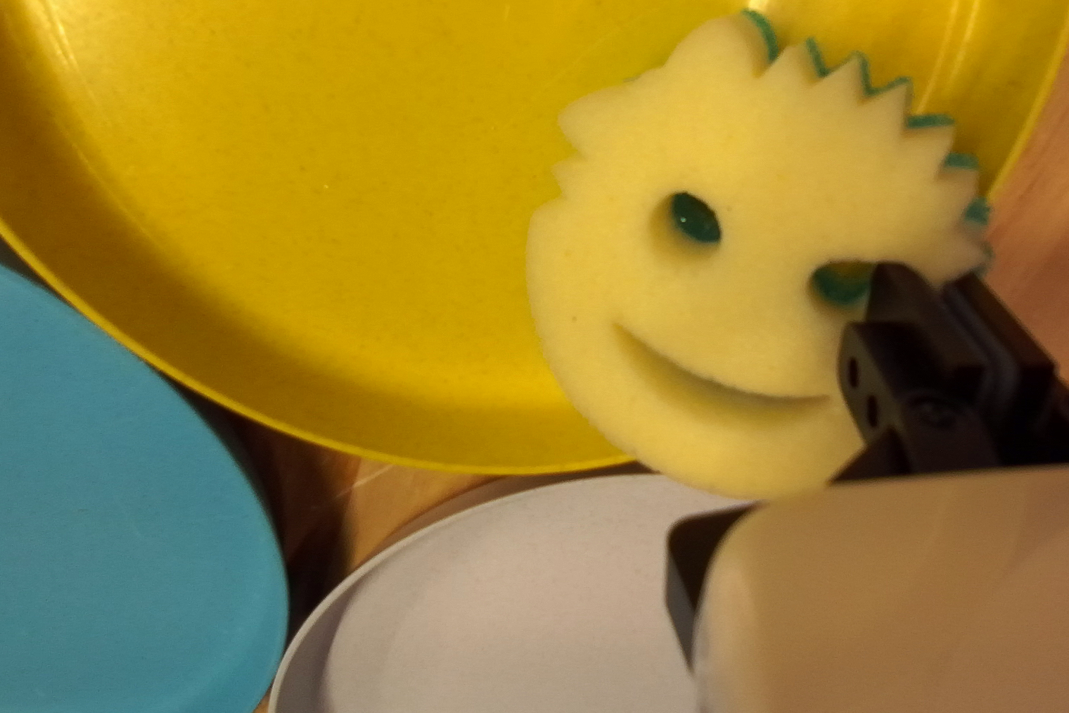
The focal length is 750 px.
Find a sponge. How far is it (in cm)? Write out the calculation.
Pixel: (752, 207)
Endpoints: (606, 437), (861, 55)
Apparent size = sqrt((861 - 606)^2 + (437 - 55)^2) = 459 px
Physical size ≈ 9.8 cm
Distance = focal length * physical size / apparent size = 750 * 9.8 / 459 = 16.0 cm
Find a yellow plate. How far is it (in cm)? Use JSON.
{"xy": [302, 207], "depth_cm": 19.2}
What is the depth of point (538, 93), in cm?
18.5
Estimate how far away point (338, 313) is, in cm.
20.7
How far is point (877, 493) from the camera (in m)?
0.08
